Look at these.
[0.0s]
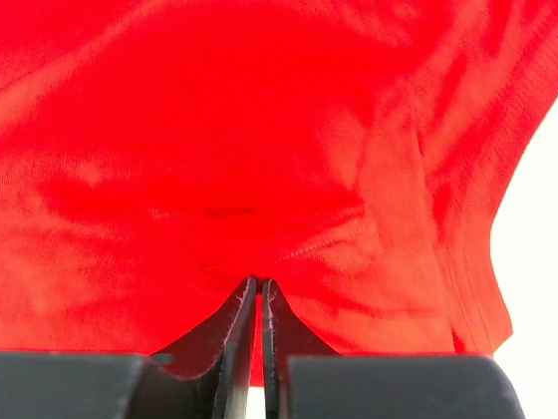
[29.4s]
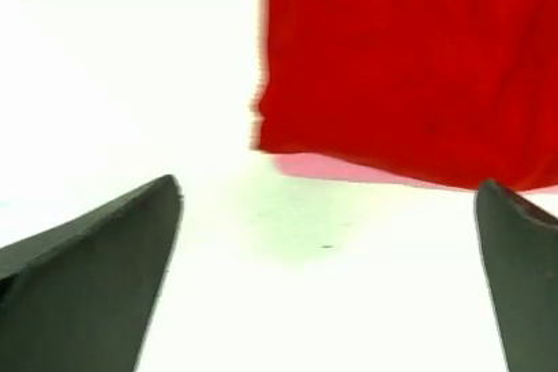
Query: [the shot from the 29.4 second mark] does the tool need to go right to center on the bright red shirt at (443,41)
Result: Yep.
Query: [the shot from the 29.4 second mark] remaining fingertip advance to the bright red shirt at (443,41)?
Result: About 18.9 cm.
